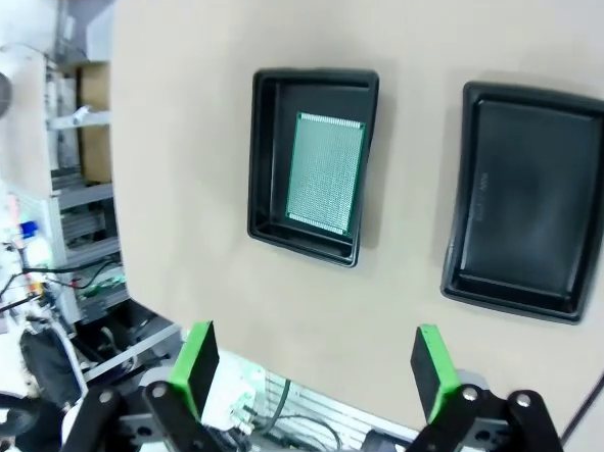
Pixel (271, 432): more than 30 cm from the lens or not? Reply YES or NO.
YES.
